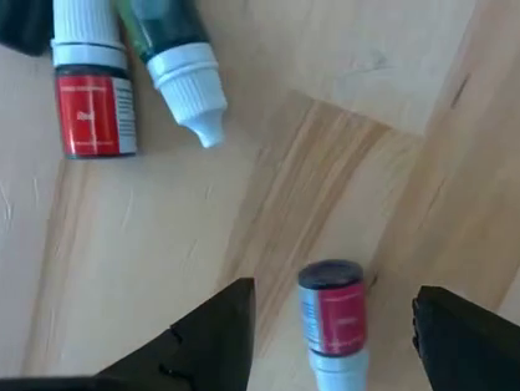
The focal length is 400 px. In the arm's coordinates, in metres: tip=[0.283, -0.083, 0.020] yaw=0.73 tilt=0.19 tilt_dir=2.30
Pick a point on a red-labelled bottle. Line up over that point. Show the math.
Red-labelled bottle: at (334, 326)
Where the gripper would land: (337, 292)
Gap right in the image ≈ -0.001 m
Gap up in the image ≈ -0.010 m
Image right, in the arm's axes = (cos(yaw), sin(yaw)) = (cos(0.73), sin(0.73)) = (0.745, 0.667)
Image up, in the arm's axes = (-sin(yaw), cos(yaw)) = (-0.667, 0.745)
Move = gap right × image right + gap up × image up = -0.001 × (0.745, 0.667) + (-0.010) × (-0.667, 0.745) = (0.006, -0.008) m
Target = tip + move = (0.283, -0.083) + (0.006, -0.008) = (0.289, -0.091) m
Distance to move = √(0.006² + (-0.008)²) = 0.010 m
Lined up already (within 0.02 m)? 0.010 < 0.02, so yes
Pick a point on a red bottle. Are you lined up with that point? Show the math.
Red bottle: at (93, 101)
Where the gripper would land: (337, 292)
Gap right in the image ≈ -0.064 m
Gap up in the image ≈ 0.053 m
Image right, in the arm's axes = (cos(yaw), sin(yaw)) = (cos(0.73), sin(0.73)) = (0.745, 0.667)
Image up, in the arm's axes = (-sin(yaw), cos(yaw)) = (-0.667, 0.745)
Move = gap right × image right + gap up × image up = -0.064 × (0.745, 0.667) + 0.053 × (-0.667, 0.745) = (-0.083, -0.003) m
Target = tip + move = (0.283, -0.083) + (-0.083, -0.003) = (0.200, -0.086) m
Distance to move = √((-0.083)² + (-0.003)²) = 0.083 m
Lined up (within 0.02 m)? 0.083 ≥ 0.02, so no
